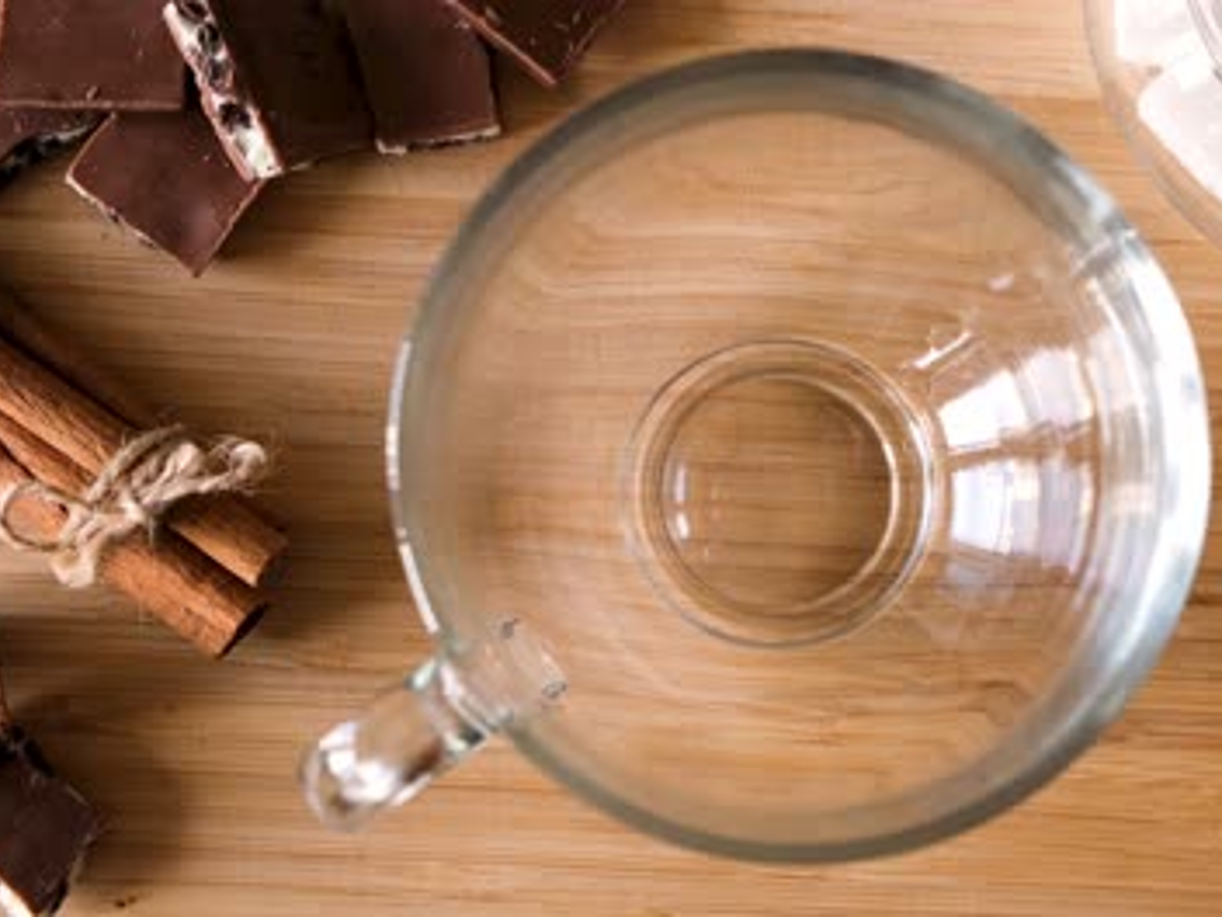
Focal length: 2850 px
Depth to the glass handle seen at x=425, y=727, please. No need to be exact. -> 36 cm or so.
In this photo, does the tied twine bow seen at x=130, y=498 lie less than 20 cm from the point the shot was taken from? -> No
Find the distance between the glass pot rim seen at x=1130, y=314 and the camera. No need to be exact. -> The depth is 38 cm.
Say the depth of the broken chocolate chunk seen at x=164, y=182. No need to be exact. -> About 40 cm.
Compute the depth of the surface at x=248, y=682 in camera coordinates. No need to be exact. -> Around 41 cm.
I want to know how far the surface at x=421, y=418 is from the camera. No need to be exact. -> That's 38 cm.
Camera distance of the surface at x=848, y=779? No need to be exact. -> The depth is 40 cm.
